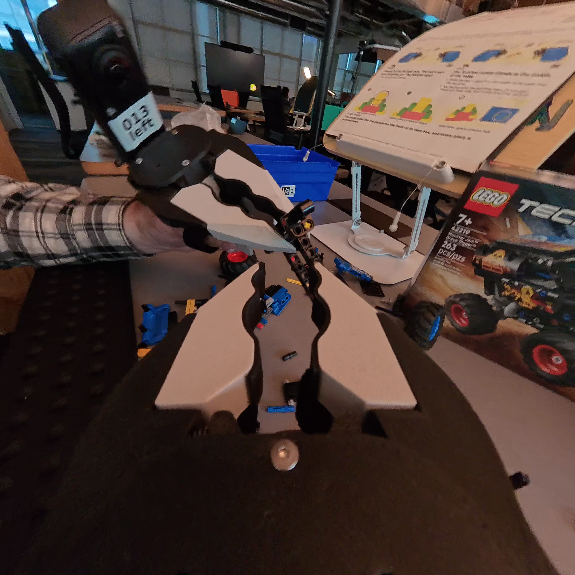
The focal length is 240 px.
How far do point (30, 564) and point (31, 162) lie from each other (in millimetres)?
4497

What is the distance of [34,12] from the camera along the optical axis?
13.066 ft

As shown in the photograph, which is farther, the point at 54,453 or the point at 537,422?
the point at 537,422

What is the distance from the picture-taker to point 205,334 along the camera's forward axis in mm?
83

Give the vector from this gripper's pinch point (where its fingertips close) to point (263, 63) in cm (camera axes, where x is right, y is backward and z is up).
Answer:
(-49.8, -476.8, 456.3)

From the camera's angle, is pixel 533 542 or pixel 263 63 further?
pixel 263 63

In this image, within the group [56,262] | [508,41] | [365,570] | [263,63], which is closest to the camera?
[365,570]

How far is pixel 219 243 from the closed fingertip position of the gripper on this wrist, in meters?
0.085

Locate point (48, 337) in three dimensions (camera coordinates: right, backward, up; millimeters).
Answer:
(-222, -225, -47)

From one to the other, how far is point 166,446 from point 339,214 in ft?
2.094

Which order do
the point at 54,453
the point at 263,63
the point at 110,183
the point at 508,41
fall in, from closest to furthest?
the point at 54,453 < the point at 508,41 < the point at 110,183 < the point at 263,63

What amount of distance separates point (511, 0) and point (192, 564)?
8531 millimetres

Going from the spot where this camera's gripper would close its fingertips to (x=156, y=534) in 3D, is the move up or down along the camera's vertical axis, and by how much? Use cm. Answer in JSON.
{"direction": "down", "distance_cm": 5.5}

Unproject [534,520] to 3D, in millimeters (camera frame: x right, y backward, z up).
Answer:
(179, -175, -168)

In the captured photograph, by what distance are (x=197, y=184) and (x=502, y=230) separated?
0.913ft

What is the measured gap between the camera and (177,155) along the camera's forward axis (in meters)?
0.195

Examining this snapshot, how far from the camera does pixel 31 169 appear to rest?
108.36 inches

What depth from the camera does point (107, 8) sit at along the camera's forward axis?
0.131m

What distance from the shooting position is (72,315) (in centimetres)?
24.8

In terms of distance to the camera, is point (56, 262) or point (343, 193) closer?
point (56, 262)

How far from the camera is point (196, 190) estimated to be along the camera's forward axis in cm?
18.3

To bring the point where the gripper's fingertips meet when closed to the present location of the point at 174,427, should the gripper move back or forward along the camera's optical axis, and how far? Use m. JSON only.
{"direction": "back", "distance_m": 0.095}

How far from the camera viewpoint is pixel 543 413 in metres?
0.243

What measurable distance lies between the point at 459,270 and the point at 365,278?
0.432ft

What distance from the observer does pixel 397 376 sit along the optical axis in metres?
0.070

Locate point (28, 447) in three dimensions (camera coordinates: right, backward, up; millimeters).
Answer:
(-171, -160, -106)

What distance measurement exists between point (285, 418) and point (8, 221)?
0.349 meters
